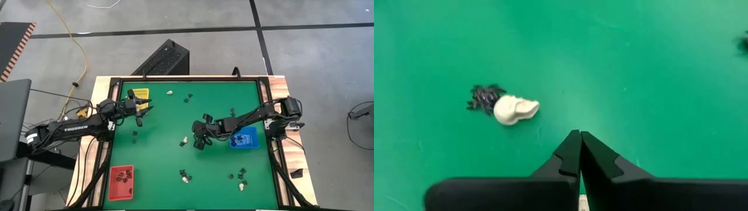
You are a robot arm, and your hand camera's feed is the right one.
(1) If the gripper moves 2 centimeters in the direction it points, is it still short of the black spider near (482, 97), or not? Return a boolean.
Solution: true
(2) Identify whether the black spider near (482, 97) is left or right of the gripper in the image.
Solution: The answer is left.
